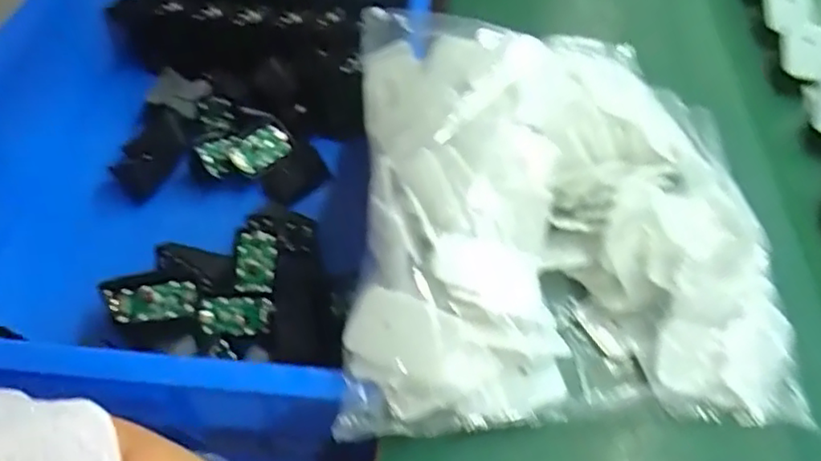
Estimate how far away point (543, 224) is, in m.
0.405
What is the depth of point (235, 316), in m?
0.550
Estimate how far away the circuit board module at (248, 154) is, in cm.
68.2
